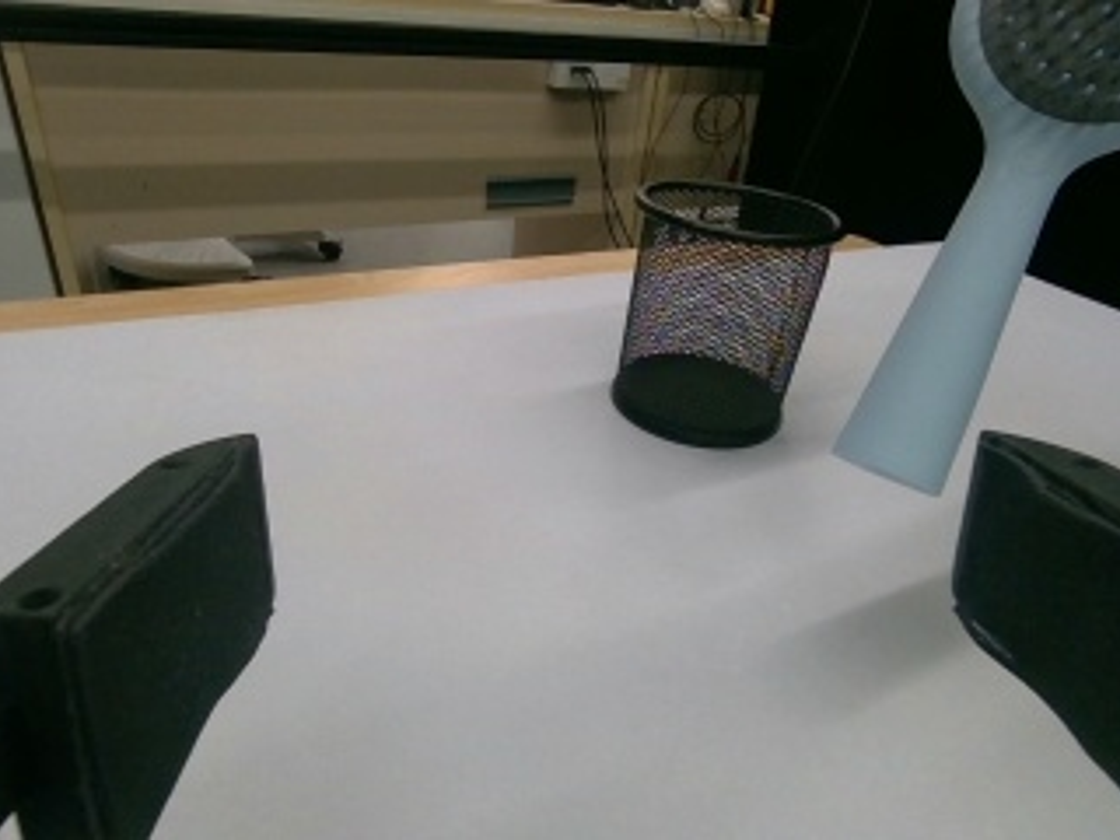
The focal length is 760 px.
1. A sideways reach starts at the hairbrush handle seen at (911, 414) and ends at the cup seen at (736, 239). Which image direction is that, left or right?
left
2. To list the cup seen at (736, 239) after the hairbrush handle seen at (911, 414) when naming things across the image from one edge to the other, which edge, left or right, do you begin at?
right
